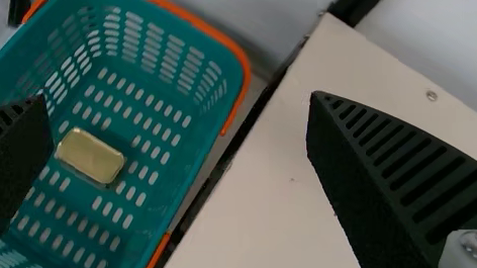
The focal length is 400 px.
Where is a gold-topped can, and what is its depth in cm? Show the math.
Location: (90, 157)
Endpoints: (63, 140), (118, 173)
Apparent size = sqrt((118 - 63)^2 + (173 - 140)^2) = 64 px
Real size: about 9.4 cm
Depth = focal length * real size / apparent size = 400 * 9.4 / 64 = 58.8 cm
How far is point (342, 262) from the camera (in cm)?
40.1
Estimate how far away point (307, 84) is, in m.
0.471
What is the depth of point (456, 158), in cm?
8.6
